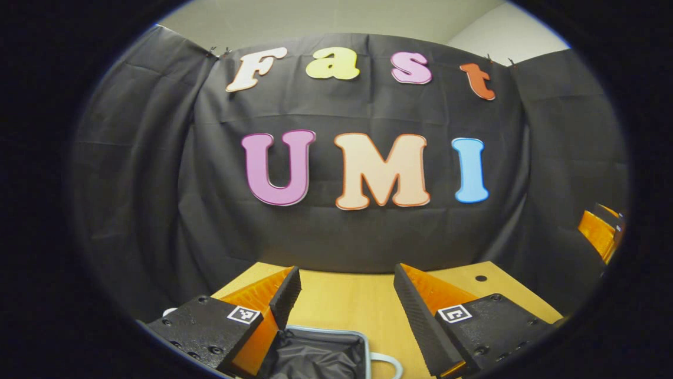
- camera-to-spot at pixel (279, 166) distance: 26.4 in.
- Euclidean distance the spot at pixel (449, 133) to the spot at pixel (329, 118): 18.8 in.
- the spot at pixel (346, 328) z-depth: 14.8 in.
- Euclidean the spot at pixel (324, 143)–the spot at pixel (393, 71): 19.5 in.
